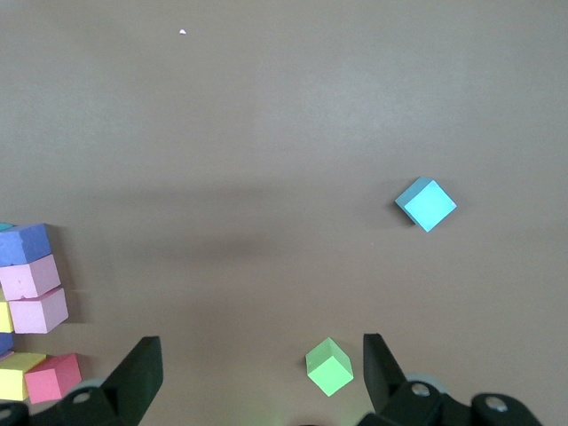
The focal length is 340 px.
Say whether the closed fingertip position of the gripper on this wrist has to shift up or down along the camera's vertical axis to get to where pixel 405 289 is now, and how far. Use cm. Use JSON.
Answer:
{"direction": "down", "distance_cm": 7.8}

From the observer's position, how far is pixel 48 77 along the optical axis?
22.64 inches

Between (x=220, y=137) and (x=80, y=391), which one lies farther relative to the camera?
(x=220, y=137)

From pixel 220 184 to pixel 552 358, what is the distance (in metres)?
0.70

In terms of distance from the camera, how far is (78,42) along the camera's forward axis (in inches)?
22.11

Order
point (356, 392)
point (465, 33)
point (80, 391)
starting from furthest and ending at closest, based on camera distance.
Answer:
point (356, 392), point (465, 33), point (80, 391)

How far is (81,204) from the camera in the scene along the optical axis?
0.62 m

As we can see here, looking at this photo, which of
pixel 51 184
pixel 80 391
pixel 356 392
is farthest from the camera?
pixel 356 392

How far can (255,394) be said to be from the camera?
2.252 feet

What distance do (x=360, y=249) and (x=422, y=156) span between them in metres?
0.19

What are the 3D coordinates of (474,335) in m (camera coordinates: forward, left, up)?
(0.639, -0.354, -0.228)

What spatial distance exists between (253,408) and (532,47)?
81.4 centimetres

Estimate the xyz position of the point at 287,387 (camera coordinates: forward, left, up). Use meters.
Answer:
(0.680, -0.004, -0.344)

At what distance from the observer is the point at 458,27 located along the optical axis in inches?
20.97

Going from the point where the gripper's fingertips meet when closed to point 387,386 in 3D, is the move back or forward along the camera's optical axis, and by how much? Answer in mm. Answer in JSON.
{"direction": "back", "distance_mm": 49}

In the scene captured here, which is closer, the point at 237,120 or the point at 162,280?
the point at 237,120

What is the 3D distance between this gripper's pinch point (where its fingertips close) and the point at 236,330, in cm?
52.7

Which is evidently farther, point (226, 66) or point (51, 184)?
point (51, 184)

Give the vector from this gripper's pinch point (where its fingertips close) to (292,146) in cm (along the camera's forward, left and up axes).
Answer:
(41.8, -2.2, 17.4)

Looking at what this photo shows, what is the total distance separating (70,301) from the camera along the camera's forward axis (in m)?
0.66

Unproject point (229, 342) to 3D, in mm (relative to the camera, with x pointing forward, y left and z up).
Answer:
(664, 110, -248)

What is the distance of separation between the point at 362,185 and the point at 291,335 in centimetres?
31.1

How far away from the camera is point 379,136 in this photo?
572mm

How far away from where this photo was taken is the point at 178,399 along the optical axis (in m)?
0.70

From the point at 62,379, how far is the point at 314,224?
559mm

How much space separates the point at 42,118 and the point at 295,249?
497 mm

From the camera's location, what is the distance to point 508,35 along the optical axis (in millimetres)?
532
